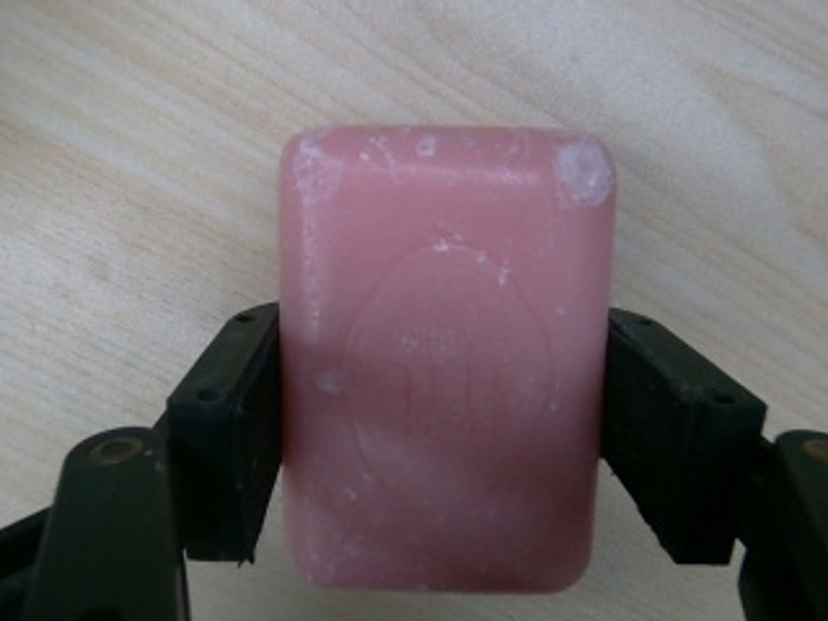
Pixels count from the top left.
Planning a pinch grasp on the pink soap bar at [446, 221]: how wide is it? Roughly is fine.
2 inches
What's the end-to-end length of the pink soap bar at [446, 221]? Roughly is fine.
3 inches
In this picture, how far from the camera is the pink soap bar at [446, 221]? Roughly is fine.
3 inches
